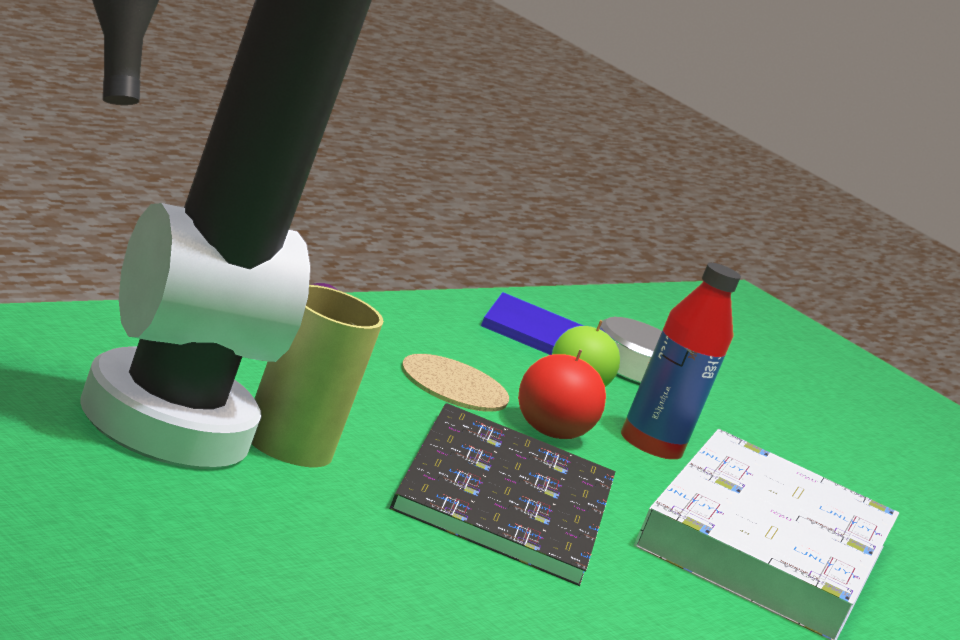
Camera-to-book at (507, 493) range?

1.74m

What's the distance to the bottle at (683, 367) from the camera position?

1.94m

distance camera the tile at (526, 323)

2.14m

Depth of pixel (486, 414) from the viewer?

1.91m

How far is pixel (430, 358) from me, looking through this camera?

1.98m

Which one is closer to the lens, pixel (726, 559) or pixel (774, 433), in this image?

Pixel (726, 559)

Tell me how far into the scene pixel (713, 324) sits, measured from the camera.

1.93m

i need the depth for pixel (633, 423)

1.97m

